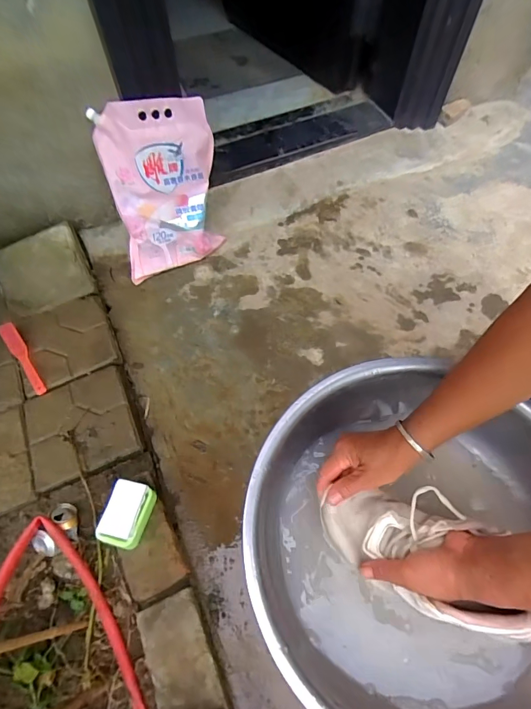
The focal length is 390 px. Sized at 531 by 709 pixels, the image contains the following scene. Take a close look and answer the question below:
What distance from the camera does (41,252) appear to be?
1.15 m

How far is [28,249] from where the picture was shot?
114.9 cm

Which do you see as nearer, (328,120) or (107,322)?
(107,322)

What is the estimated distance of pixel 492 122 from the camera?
57.92 inches

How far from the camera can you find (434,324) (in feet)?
3.61

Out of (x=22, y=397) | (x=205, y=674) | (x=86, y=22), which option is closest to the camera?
(x=205, y=674)

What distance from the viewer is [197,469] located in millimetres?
934

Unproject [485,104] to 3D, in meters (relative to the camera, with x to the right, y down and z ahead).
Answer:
(0.820, -0.932, 1.460)

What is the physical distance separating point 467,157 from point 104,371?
4.619ft

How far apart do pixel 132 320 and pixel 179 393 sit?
27.2 centimetres

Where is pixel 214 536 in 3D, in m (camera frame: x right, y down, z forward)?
(-0.113, 0.401, 0.865)

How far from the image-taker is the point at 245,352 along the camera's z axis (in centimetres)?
107.7

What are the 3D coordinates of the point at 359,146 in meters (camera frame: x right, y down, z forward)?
(0.328, -0.729, 1.373)

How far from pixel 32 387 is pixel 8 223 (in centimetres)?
49.5

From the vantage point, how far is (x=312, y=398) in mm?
440

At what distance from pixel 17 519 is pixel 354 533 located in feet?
2.65

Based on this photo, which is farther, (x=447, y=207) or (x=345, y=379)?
(x=447, y=207)

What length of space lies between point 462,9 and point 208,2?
4.191 feet

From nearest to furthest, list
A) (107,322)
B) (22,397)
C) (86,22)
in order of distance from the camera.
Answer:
(86,22), (22,397), (107,322)

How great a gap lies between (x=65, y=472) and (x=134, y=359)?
0.32 m

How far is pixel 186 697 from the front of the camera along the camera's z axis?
675mm

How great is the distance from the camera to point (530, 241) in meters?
1.22

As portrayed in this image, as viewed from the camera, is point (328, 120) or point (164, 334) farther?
point (328, 120)
